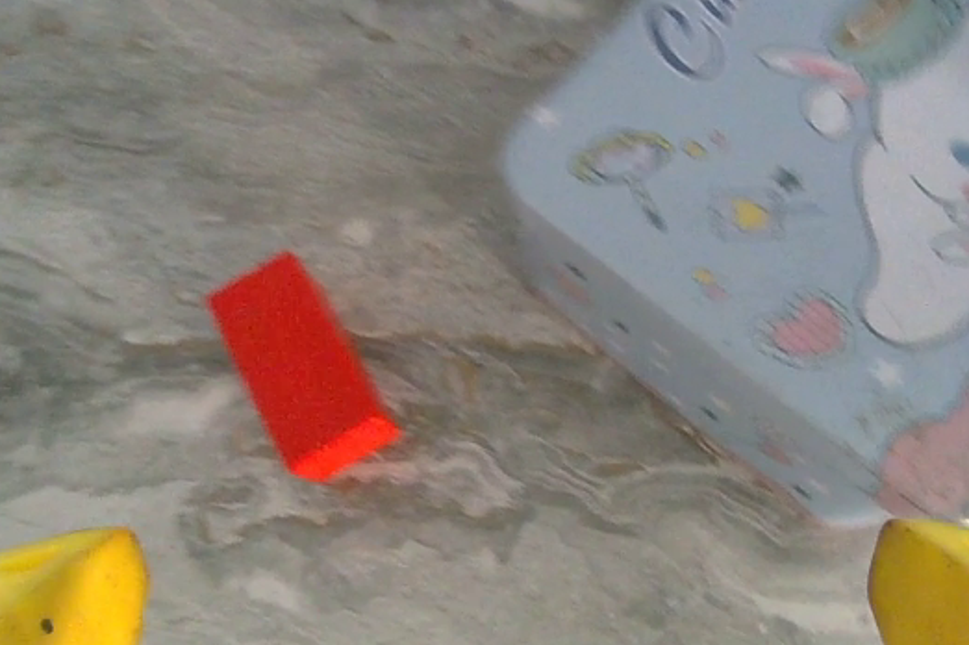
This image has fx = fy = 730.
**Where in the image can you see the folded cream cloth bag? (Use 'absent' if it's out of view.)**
absent

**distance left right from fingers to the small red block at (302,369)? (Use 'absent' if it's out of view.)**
0.053 meters to the left.

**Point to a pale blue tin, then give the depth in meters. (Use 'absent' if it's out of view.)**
(817,202), 0.161 meters

